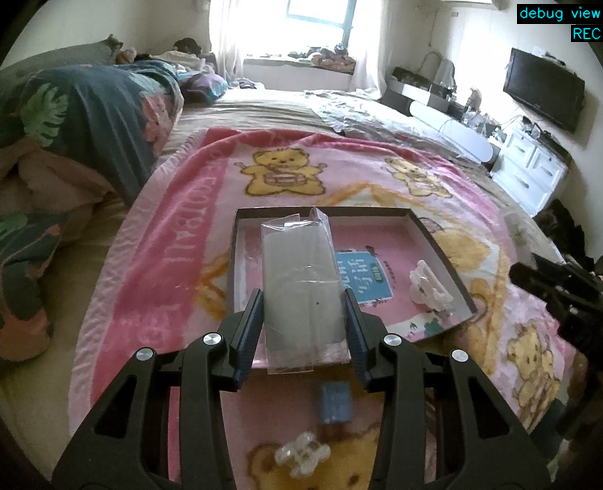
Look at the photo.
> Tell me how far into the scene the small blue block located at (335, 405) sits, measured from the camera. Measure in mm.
165 mm
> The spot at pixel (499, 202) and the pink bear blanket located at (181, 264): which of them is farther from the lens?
the spot at pixel (499, 202)
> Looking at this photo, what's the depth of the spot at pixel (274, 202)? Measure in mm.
408 mm
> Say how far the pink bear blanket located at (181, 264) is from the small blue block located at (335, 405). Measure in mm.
256 mm
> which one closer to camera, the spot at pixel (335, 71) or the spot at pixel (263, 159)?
the spot at pixel (263, 159)
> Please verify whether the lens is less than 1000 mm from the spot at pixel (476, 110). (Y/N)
N
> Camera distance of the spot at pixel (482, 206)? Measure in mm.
539 mm
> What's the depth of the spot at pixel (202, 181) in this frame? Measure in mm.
430 mm
